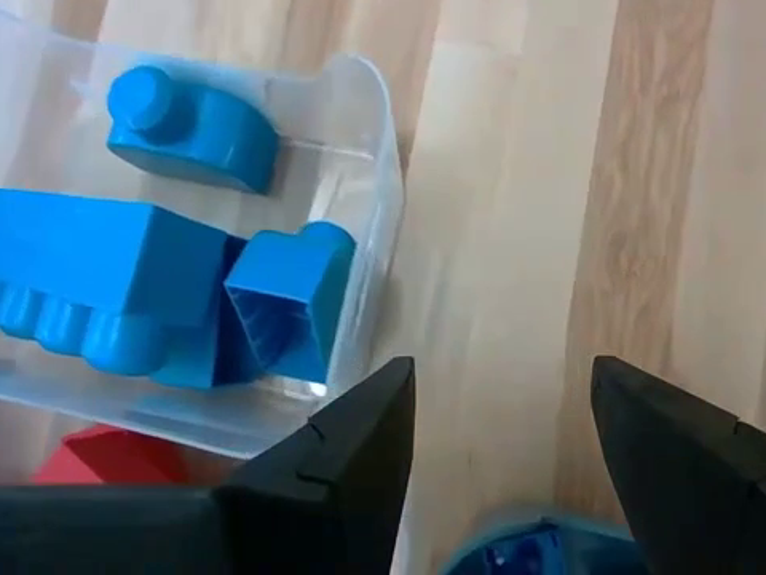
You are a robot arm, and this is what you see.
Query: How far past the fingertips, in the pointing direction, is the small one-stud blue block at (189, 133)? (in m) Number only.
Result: 0.125
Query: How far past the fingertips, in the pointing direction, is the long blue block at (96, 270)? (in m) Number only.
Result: 0.070
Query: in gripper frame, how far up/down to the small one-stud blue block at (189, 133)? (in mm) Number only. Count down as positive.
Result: -44
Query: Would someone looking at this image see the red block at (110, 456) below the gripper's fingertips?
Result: Yes
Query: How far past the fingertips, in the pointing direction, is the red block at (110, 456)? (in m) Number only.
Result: 0.066
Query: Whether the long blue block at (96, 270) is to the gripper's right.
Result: No
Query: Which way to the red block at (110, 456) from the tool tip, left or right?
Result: left
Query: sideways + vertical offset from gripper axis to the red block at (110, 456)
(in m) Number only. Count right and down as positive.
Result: [-0.142, 0.070]
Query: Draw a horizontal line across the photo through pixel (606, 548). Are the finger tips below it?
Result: No
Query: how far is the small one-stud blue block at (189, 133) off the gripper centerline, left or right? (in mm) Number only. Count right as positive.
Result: -120
